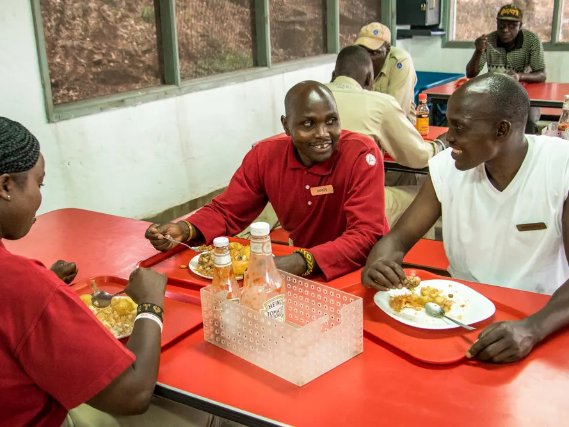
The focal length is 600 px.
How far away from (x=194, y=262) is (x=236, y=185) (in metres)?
0.55

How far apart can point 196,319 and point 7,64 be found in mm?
2514

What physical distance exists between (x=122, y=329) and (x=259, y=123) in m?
4.15

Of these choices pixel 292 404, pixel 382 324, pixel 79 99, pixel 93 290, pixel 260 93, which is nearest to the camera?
pixel 292 404

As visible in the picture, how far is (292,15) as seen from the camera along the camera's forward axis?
6093 mm

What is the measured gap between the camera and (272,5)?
5799 millimetres

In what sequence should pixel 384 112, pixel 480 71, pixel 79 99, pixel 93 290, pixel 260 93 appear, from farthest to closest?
1. pixel 480 71
2. pixel 260 93
3. pixel 79 99
4. pixel 384 112
5. pixel 93 290

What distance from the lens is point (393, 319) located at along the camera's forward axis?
1.70 meters

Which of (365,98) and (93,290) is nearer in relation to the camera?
(93,290)

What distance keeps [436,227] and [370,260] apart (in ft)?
9.73

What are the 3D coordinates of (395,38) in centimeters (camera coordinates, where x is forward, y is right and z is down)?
(801, 148, -233)

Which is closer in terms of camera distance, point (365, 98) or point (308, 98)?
point (308, 98)

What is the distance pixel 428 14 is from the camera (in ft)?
25.5

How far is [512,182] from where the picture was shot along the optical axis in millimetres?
2033

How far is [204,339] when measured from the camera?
5.51 feet

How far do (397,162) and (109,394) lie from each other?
2.64m

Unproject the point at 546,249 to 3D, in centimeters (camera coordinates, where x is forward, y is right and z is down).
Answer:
(203, 89, 12)

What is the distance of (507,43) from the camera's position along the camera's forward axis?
6068mm

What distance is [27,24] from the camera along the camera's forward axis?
3.62 metres

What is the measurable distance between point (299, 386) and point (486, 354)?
46 cm

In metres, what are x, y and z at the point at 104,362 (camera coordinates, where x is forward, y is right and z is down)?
(1.31, -0.39, 0.32)

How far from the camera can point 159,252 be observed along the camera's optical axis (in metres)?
2.28
